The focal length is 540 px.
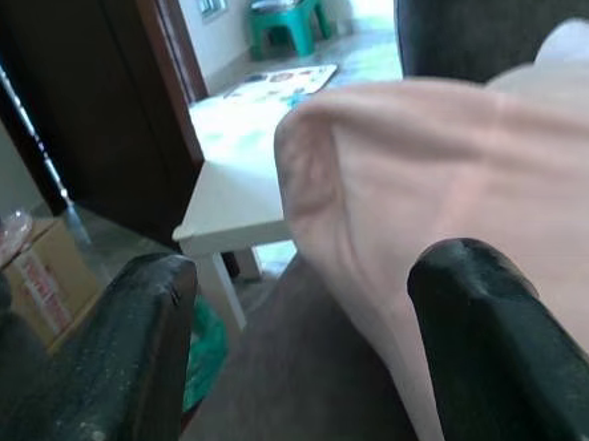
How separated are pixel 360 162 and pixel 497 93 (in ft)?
0.226

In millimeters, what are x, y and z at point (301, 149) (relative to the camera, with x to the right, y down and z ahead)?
(3, -37, 283)

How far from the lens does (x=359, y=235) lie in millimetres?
256

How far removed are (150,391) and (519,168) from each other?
0.210m

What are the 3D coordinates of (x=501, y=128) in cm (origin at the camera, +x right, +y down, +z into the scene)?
(9.1, -4.1, 24.3)

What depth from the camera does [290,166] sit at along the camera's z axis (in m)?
0.289

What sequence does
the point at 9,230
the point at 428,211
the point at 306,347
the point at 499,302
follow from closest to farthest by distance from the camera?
1. the point at 499,302
2. the point at 428,211
3. the point at 306,347
4. the point at 9,230

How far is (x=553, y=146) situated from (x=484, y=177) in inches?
1.28

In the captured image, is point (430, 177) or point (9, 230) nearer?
point (430, 177)

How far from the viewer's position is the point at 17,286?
2.963ft

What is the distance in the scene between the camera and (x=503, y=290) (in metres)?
0.077

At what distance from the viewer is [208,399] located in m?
0.373

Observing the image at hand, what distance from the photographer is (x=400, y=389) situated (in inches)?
9.83

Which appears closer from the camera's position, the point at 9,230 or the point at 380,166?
the point at 380,166

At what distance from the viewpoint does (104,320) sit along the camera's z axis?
0.070 meters

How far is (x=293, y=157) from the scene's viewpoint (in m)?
0.286

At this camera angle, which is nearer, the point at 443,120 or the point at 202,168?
the point at 443,120

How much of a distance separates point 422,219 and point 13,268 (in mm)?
860

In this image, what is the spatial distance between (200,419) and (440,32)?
0.489 meters

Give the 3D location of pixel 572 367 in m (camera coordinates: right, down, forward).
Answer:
(0.033, 0.017, 0.064)

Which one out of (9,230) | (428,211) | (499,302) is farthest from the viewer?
(9,230)

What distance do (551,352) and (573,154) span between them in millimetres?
196

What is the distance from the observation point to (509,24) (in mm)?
576
